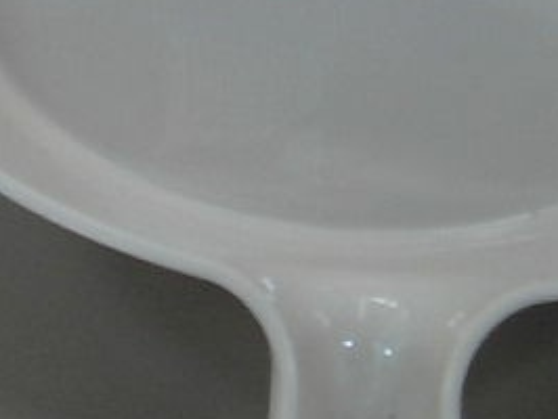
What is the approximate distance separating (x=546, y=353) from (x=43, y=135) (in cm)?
12.0

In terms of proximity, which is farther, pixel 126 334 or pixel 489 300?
pixel 126 334

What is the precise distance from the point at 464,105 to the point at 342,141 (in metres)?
0.027

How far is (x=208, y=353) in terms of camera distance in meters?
0.219

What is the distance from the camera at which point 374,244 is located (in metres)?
0.194

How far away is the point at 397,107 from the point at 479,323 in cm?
6.0

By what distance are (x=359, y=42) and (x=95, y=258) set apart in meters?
0.075

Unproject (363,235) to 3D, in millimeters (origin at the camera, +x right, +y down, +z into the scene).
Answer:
(17, 5, 201)

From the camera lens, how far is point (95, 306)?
218 millimetres

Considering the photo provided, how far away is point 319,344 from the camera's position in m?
0.165

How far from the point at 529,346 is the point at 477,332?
5.3 centimetres

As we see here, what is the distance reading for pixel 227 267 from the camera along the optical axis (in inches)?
6.68

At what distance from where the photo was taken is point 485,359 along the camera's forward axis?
0.221 m

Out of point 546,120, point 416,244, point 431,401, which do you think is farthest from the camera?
point 546,120

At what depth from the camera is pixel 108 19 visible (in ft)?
0.697

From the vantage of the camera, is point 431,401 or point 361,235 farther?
point 361,235

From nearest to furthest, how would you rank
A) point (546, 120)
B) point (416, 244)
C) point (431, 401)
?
point (431, 401)
point (416, 244)
point (546, 120)

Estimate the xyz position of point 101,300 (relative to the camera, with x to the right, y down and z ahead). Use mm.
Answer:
(-40, 21, 218)

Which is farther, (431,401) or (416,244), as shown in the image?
(416,244)

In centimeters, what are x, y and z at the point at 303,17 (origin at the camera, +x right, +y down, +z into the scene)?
(0.5, -4.1, 21.6)

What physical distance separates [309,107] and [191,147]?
1.06 inches

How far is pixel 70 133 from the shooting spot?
205mm

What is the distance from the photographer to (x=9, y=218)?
218mm
